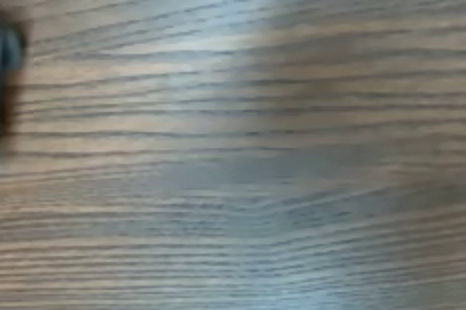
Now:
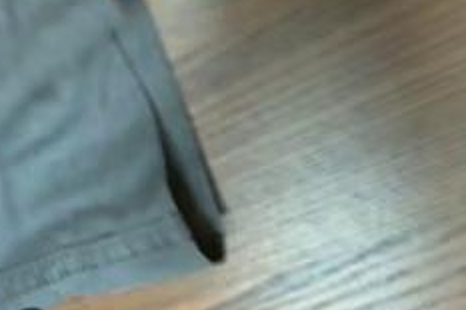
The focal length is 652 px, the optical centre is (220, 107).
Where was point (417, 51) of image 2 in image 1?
out of view
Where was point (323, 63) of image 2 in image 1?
[419, 226]
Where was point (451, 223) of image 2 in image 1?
out of view
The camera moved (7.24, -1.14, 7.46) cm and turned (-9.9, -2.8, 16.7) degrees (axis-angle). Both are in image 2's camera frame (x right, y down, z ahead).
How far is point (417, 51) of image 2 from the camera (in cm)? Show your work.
Same point in image 1: out of view, so can't triangulate
Estimated depth: about 20.3 cm
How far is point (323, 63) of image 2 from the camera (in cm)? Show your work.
Same point in image 1: (419, 226)
Lens distortion: small
With the camera's turn undone = (419, 226) rotated by (9.9, 2.8, -16.7) degrees = (462, 48)
Shift in x = 462 - 323 = 139 px
Pixels from centre = 462 - 220 = 242 px
Depth = (focal length * move right - pixels from centre * move ahead) / shift = (652 * 7.24 - 242 * 7.46) / 139 = (4720.48 - 1805.32) / 139 = 2915.16 / 139 = 21.0 cm
